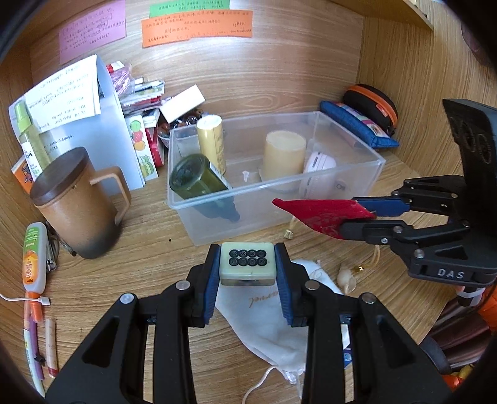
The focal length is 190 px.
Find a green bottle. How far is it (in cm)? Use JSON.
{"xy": [199, 180], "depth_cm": 14.7}
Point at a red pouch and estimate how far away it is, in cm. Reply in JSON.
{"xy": [317, 214], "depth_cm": 14.6}
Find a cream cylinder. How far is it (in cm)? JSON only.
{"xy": [284, 154], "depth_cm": 22.2}
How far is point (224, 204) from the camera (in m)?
0.165
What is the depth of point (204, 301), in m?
0.073
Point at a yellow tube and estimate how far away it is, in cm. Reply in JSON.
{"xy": [213, 140], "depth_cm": 18.5}
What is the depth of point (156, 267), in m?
0.182
